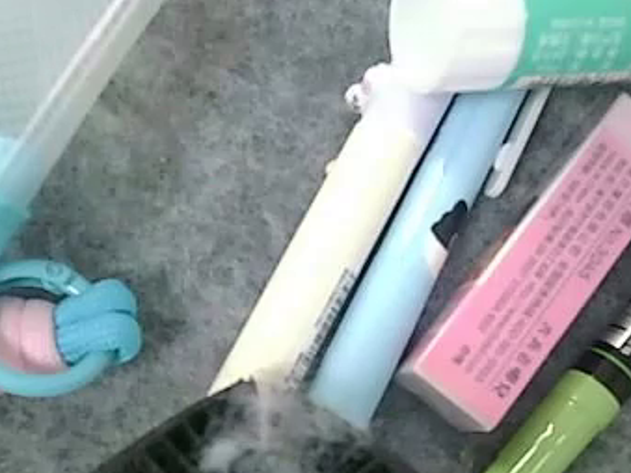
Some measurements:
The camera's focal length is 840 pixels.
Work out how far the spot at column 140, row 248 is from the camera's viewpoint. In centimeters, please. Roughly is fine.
14 centimeters
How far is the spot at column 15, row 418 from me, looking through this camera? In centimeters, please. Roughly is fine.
13 centimeters
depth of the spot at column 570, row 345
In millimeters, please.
146 millimeters
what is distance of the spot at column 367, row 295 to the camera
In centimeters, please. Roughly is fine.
14 centimeters
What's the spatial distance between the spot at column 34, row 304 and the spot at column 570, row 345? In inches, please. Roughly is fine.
4 inches
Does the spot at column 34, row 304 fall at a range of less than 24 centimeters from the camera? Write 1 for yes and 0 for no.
1
